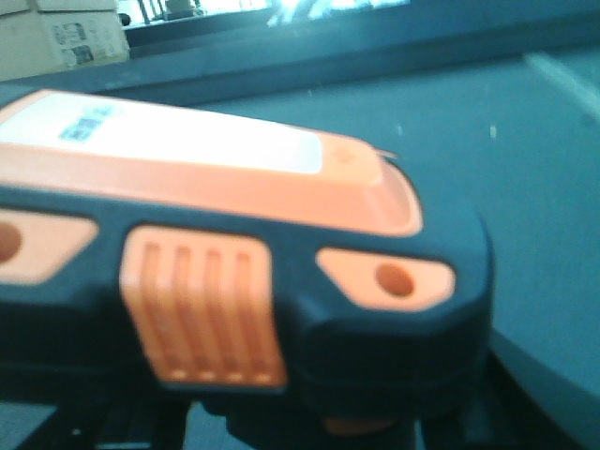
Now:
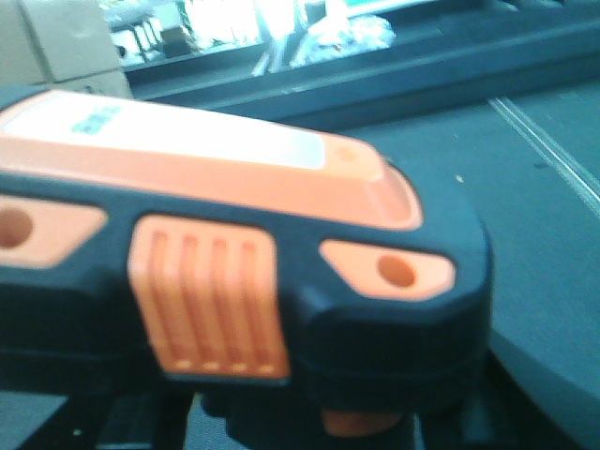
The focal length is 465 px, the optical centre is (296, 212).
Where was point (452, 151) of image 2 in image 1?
[484, 103]
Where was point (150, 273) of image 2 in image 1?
moved
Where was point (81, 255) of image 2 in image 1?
moved
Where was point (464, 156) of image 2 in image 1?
[498, 107]
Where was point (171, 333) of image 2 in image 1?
moved
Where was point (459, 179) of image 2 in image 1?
[493, 132]
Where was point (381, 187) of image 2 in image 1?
moved
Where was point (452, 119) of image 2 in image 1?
[482, 72]
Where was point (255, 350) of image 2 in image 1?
moved
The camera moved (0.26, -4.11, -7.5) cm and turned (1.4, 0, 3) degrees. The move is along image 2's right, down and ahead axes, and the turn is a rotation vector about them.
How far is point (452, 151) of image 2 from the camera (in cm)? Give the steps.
Same point in image 1: (484, 103)
Lens distortion: small
With the camera's turn undone = (484, 103) rotated by (-1.4, 0, -3) degrees = (477, 105)
Disparity in y = 105 - 151 = -46 px
Pixels from centre = 105 - 212 = -107 px
Depth = (focal length * move down - pixels from centre * move ahead) / disparity = (465 * (-4.11) - (-107) * (-7.5)) / (-46) = (-1911.15 - 802.5) / (-46) = -2713.65 / (-46) = 59.0 cm
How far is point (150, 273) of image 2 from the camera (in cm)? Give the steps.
Same point in image 1: it moved, so can't triangulate
Estimated depth: about 5.9 cm
